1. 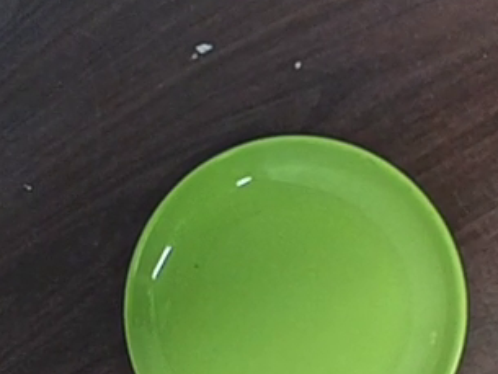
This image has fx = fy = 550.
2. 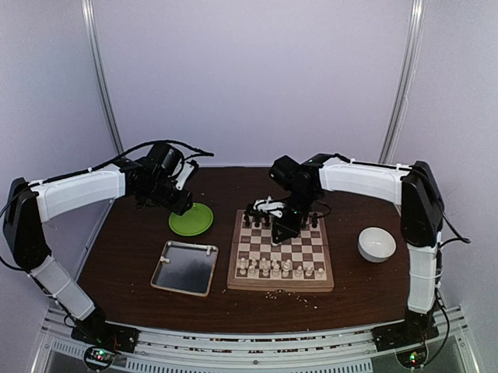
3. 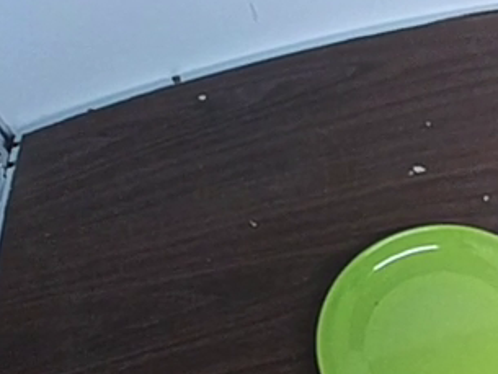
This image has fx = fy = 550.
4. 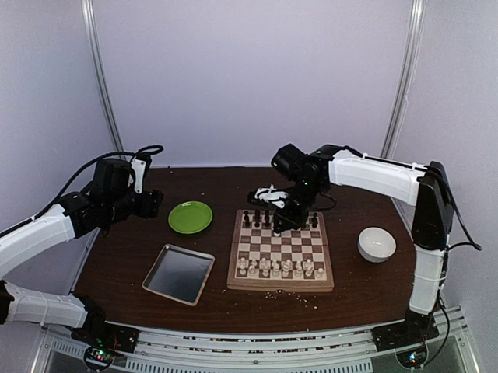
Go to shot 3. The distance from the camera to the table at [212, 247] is 397 millimetres.
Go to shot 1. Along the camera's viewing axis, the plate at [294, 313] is 237 millimetres out.
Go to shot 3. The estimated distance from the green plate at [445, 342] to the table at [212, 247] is 178 millimetres.
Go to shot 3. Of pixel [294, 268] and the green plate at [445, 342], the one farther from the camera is pixel [294, 268].
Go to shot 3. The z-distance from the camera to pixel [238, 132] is 463 millimetres.
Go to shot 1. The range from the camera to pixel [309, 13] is 282 millimetres.
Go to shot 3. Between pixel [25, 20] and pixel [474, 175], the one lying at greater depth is pixel [25, 20].
